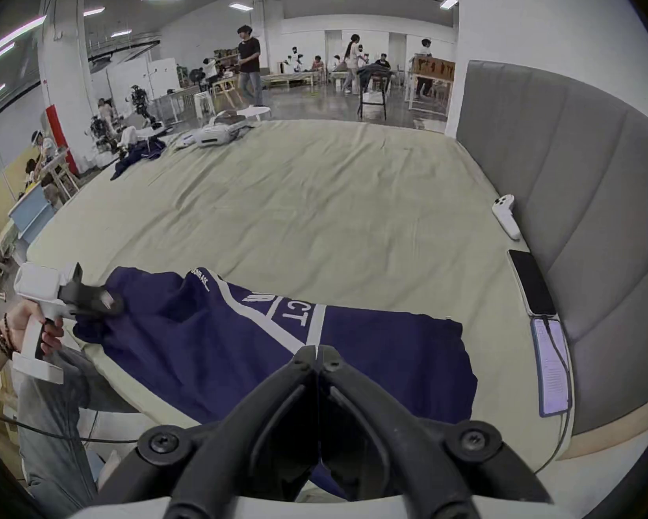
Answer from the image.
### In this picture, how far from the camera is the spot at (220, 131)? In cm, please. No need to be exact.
roughly 71 cm

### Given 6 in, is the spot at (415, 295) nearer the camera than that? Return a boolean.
false

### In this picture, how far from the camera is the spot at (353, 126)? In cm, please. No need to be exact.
roughly 83 cm

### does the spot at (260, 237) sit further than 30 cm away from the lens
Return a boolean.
true

